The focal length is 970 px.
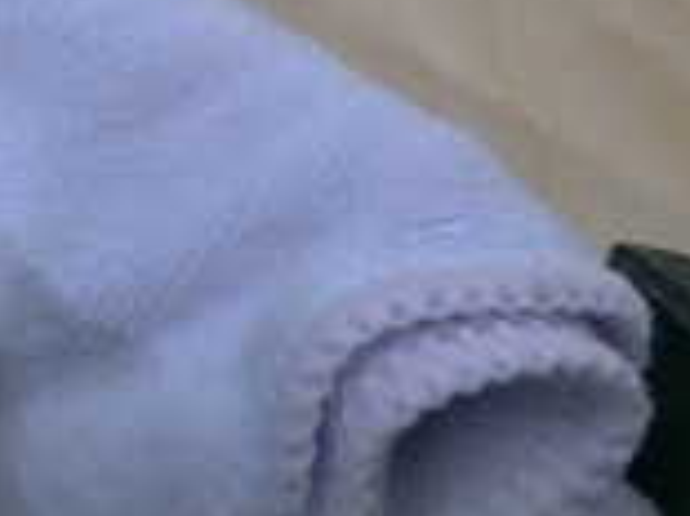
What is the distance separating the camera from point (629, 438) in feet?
0.286

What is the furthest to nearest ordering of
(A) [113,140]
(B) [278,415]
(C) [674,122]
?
(C) [674,122] → (A) [113,140] → (B) [278,415]

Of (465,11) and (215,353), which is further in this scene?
(465,11)

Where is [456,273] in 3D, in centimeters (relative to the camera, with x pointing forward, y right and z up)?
(8.1, 0.9, -0.1)

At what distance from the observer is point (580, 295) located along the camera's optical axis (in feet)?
0.275

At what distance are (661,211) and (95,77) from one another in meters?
0.068

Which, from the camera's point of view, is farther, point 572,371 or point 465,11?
point 465,11

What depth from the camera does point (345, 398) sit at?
0.262ft

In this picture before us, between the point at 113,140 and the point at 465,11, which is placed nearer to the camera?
the point at 113,140

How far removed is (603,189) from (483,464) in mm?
49

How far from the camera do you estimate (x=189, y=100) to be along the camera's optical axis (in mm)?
102

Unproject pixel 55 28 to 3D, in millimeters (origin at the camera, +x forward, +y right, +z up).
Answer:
(114, -35, 28)

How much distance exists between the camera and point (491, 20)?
13.5 cm

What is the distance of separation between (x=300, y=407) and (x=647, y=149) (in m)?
0.065

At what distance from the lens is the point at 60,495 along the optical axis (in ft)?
0.295

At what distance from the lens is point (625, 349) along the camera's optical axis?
0.088 metres

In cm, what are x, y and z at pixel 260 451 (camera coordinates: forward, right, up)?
(8.1, -0.7, -1.6)

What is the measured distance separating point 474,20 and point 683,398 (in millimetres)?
67

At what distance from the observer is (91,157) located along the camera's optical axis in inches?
4.09

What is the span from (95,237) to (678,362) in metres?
0.055

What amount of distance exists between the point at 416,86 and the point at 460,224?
0.050m

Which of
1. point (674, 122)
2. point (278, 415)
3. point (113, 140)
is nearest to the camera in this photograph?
point (278, 415)

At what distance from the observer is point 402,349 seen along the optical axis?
80mm
